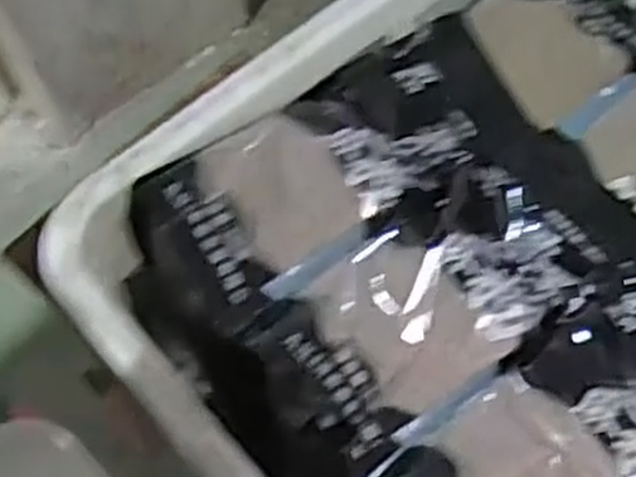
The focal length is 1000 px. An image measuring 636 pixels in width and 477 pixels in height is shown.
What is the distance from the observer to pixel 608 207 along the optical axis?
23.16 inches

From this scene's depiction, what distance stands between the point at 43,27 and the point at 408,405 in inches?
35.35

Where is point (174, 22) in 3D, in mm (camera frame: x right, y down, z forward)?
(-195, -294, 1379)

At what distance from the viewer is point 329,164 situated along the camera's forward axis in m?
0.550

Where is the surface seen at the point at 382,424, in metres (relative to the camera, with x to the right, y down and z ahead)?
(0.031, 0.089, 0.481)

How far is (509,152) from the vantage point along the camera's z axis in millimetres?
617

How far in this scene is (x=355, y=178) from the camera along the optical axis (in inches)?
21.86

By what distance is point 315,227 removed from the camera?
1.762 feet

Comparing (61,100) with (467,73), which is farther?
(61,100)

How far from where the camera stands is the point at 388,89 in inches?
24.67

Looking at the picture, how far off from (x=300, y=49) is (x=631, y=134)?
0.199 metres

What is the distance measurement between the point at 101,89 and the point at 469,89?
803 mm

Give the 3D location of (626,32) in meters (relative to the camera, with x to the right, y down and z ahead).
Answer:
(0.196, -0.131, 0.629)

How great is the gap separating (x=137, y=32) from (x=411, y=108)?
823mm

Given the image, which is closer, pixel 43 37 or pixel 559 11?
pixel 559 11

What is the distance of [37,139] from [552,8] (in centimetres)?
94.5

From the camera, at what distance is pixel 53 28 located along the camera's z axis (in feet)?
4.039

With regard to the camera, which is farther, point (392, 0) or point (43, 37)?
point (43, 37)

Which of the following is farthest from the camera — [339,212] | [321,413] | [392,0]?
[392,0]

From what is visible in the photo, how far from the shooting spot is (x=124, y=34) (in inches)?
53.70

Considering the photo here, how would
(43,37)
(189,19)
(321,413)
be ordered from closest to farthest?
(321,413), (43,37), (189,19)

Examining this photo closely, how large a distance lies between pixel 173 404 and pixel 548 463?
0.180 metres

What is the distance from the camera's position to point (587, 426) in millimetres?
477
